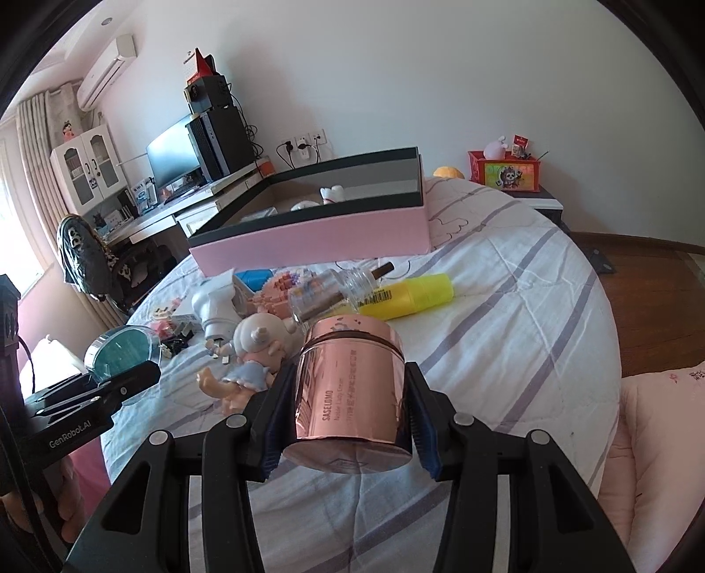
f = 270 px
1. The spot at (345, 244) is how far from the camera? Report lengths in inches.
9.9
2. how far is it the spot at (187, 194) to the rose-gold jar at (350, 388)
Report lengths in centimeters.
149.7
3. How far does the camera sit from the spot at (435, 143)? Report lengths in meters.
1.170
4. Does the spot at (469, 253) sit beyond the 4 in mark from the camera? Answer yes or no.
yes
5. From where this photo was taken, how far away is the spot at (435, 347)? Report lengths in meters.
0.157
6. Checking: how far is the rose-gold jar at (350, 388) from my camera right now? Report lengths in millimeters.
88
